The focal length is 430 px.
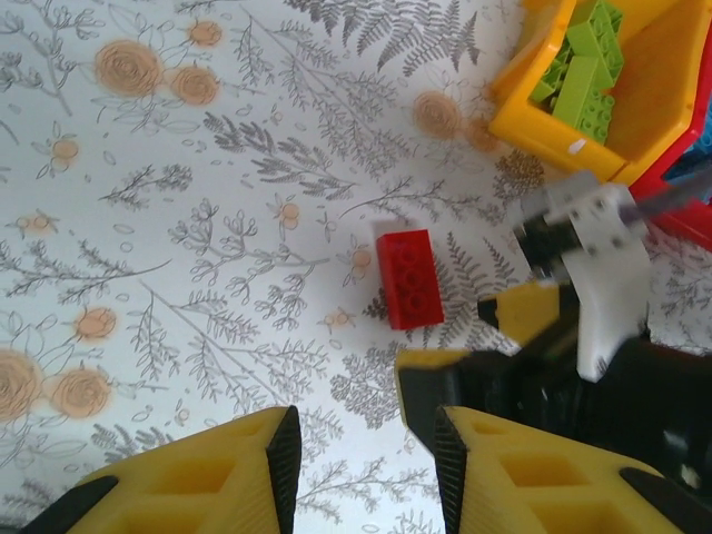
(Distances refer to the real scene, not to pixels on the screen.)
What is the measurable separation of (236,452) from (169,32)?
0.305 metres

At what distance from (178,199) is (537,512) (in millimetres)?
269

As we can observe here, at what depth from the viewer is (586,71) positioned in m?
0.334

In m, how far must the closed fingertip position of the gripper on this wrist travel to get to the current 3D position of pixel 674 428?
0.126

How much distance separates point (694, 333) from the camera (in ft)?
1.236

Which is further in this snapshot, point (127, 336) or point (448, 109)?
point (448, 109)

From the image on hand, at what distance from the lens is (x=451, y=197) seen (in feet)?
1.076

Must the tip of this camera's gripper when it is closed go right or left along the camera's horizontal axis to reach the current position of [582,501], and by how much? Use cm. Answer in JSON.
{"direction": "right", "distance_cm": 2.7}

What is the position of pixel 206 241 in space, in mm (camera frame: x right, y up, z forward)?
(-97, 16, 275)

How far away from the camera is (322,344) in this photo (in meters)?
0.286

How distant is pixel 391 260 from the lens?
0.284 meters

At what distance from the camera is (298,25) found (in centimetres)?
31.3

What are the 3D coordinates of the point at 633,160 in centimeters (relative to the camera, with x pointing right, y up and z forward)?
(20.5, 8.0, 32.1)

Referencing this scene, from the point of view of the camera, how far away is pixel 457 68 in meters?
0.346

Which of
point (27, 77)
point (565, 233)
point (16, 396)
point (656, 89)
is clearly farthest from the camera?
point (656, 89)

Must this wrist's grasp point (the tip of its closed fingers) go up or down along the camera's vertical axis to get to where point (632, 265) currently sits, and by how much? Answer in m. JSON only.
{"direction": "up", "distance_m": 0.035}

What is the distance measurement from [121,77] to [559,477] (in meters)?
0.317

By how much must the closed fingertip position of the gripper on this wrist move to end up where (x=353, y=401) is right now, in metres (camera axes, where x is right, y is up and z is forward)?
(-0.006, -0.054, 0.193)

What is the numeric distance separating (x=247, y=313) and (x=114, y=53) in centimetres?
18.7

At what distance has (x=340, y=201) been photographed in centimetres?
30.3

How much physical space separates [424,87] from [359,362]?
21.4 centimetres

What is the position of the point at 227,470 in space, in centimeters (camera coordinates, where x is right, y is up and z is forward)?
(-2.1, -3.3, 6.9)

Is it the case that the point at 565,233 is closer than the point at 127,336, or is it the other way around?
the point at 565,233

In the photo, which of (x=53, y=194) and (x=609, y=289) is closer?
(x=609, y=289)

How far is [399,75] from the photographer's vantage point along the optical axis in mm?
331

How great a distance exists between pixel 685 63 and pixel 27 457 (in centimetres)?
49.7

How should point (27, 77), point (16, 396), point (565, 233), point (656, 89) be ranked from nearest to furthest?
point (565, 233), point (16, 396), point (27, 77), point (656, 89)
